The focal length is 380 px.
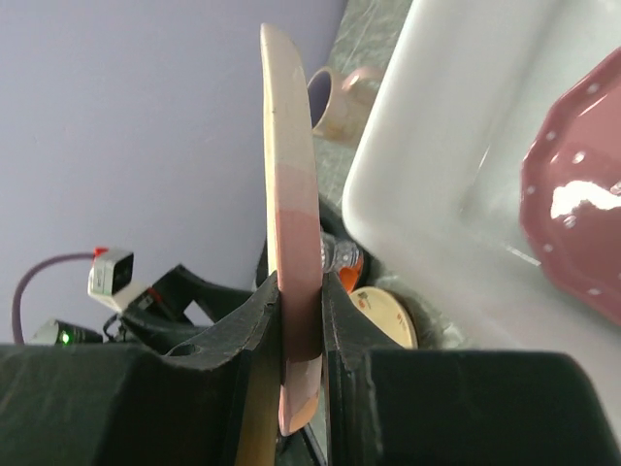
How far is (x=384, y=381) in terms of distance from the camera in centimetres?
3.3

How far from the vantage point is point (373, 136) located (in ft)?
1.154

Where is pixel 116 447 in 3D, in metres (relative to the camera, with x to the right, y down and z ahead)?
(-0.016, 0.018, 0.031)

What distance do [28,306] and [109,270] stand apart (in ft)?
1.694

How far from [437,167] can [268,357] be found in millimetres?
332

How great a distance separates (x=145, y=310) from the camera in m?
0.396

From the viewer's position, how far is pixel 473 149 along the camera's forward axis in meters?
0.380

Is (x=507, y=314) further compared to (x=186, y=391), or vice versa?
(x=507, y=314)

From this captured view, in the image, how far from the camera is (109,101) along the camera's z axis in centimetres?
67.5

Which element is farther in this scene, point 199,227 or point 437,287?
point 199,227

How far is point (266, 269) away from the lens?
786 millimetres

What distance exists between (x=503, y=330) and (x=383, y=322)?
244 mm

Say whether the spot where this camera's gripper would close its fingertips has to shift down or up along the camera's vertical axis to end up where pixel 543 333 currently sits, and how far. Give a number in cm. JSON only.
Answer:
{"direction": "down", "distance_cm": 4.2}

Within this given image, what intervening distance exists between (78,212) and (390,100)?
656mm

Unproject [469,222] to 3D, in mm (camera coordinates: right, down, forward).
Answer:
(155, -9, 390)

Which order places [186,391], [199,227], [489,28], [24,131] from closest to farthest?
[186,391] → [489,28] → [24,131] → [199,227]

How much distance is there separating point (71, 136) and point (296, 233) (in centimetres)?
72.5

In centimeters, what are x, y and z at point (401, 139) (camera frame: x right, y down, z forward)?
(7.8, -8.6, 35.7)

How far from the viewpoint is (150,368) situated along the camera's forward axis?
36mm

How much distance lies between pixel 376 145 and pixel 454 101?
3.32 inches

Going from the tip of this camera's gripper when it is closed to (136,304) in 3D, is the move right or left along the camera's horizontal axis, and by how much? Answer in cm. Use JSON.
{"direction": "left", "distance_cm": 18.5}

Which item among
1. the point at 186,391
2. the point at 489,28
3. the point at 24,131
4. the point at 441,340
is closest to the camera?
the point at 186,391

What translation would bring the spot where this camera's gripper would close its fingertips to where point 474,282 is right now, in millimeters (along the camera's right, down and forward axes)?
(120, 19, 127)

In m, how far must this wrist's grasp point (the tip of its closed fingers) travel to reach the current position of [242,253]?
0.761

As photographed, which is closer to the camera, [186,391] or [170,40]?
[186,391]

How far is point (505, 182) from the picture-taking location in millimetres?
360

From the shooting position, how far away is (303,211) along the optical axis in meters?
0.118
